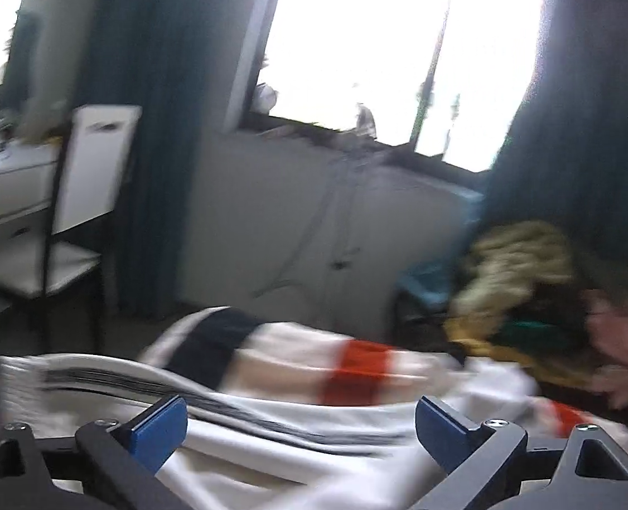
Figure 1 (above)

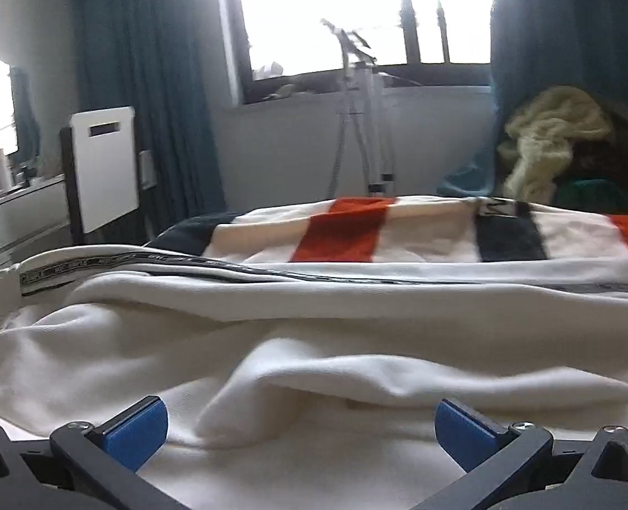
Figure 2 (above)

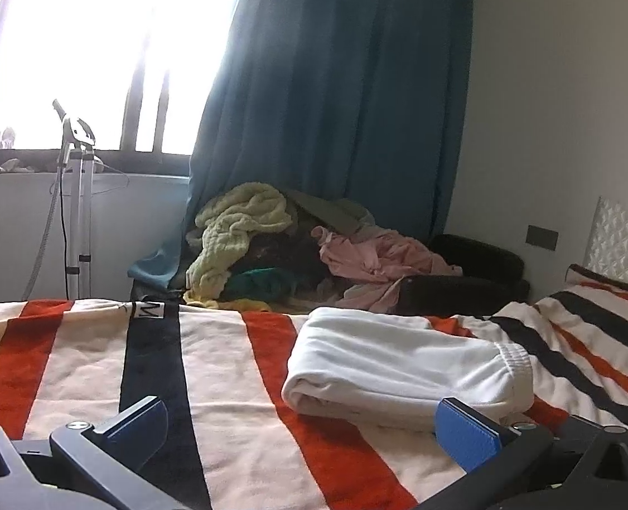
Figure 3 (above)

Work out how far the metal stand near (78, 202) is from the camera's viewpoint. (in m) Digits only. 1.500
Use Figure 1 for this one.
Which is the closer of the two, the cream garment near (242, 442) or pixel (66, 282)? cream garment near (242, 442)
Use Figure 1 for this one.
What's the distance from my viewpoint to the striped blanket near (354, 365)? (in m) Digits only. 0.584
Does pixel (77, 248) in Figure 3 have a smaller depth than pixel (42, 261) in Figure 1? No
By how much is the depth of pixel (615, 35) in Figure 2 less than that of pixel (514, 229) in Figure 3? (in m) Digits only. 0.725
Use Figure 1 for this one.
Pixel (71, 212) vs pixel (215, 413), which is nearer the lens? pixel (215, 413)
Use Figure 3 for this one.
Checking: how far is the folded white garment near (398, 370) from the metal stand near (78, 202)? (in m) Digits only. 1.478
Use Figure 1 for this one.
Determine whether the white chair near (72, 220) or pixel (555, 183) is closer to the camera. white chair near (72, 220)
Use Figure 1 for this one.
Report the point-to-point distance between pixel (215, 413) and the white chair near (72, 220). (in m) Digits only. 0.978
